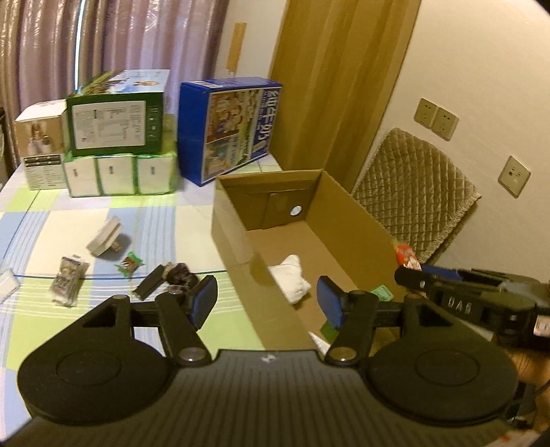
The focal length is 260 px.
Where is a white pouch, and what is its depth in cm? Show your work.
Location: (290, 278)
Opposite edges: (282, 261), (302, 298)
Span in pixels = √((302 − 282)² + (298 − 261)²) = 42 px
Real span ≈ 6.3 cm
Distance from the camera = focal length × real span / span in pixels = 260 × 6.3 / 42 = 39.0 cm
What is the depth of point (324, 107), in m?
0.782
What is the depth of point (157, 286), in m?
0.360
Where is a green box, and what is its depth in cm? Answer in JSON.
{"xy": [116, 113], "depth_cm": 38.6}
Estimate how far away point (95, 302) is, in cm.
30.6
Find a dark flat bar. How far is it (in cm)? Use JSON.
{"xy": [149, 285], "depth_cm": 35.1}
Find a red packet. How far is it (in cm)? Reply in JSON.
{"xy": [407, 256], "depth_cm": 23.0}
